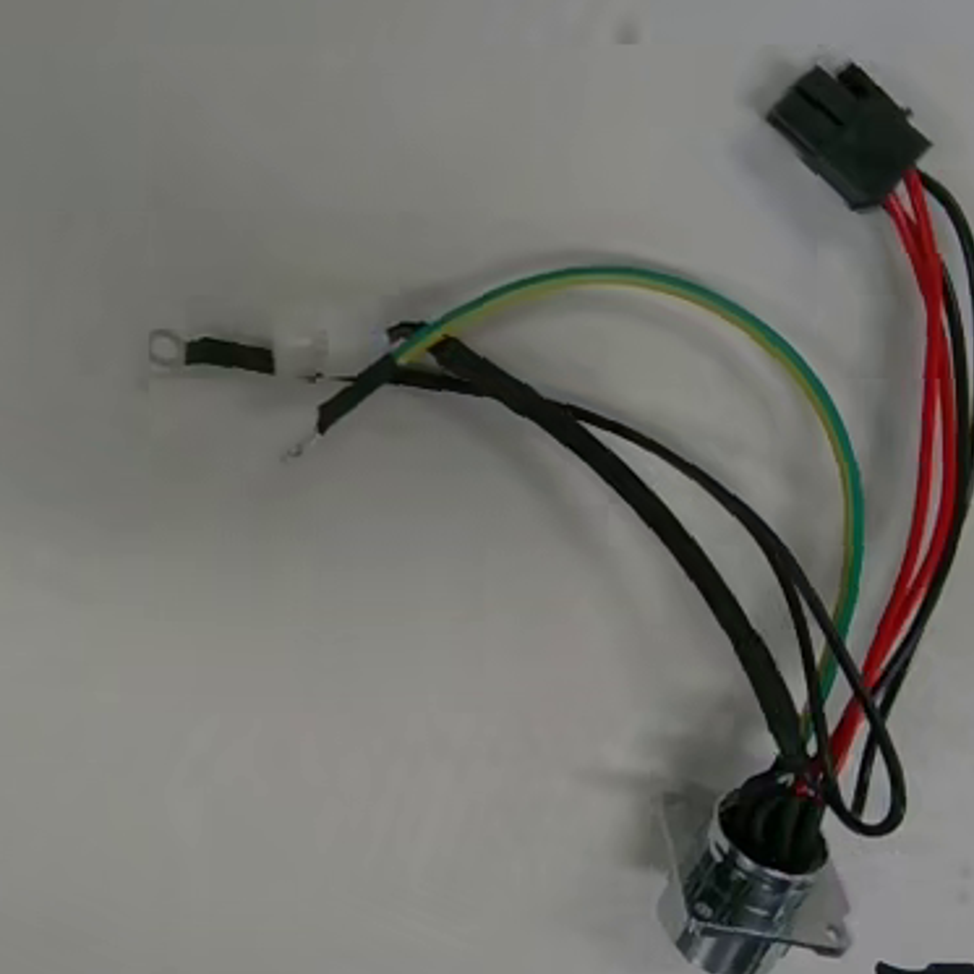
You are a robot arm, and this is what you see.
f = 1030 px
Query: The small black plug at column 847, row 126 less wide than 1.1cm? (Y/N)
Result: N
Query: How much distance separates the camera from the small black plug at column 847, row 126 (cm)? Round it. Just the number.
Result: 19
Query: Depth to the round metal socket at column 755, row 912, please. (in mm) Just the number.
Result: 201
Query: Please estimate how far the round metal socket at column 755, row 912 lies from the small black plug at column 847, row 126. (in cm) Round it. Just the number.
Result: 15
